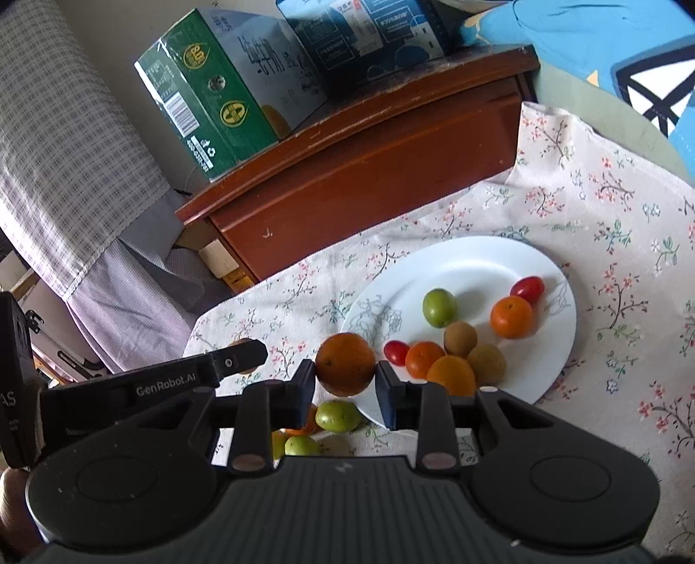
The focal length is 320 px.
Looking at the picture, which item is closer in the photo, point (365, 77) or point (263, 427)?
point (263, 427)

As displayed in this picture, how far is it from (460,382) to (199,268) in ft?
1.838

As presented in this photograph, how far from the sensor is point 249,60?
0.983 ft

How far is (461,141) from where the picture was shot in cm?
33.0

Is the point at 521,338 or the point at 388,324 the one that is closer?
the point at 521,338

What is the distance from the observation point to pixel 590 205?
250 millimetres

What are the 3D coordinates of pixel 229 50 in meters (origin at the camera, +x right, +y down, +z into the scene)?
(-0.124, -0.264, 0.264)

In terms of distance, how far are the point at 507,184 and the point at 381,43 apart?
12.73 inches

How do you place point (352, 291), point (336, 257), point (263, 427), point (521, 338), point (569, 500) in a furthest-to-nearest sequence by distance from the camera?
1. point (336, 257)
2. point (352, 291)
3. point (521, 338)
4. point (263, 427)
5. point (569, 500)

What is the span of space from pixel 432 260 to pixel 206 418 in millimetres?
280

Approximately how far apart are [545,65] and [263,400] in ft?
1.292

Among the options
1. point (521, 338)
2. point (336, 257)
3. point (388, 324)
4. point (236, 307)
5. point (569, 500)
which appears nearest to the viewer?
point (569, 500)

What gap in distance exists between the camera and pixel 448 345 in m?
0.224

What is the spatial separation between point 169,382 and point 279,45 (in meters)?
0.502

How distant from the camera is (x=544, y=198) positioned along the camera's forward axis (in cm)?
30.3

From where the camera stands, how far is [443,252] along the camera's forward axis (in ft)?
1.029

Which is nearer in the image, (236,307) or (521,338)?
(521,338)

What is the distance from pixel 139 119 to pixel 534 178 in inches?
33.37

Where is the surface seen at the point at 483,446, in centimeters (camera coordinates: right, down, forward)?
(3.6, 4.0, 7.1)

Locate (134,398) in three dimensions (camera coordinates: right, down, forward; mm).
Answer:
(-88, 44, 110)

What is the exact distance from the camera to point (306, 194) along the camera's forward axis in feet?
1.251

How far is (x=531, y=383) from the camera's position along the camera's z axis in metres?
0.179

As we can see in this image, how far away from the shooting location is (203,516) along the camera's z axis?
0.040m
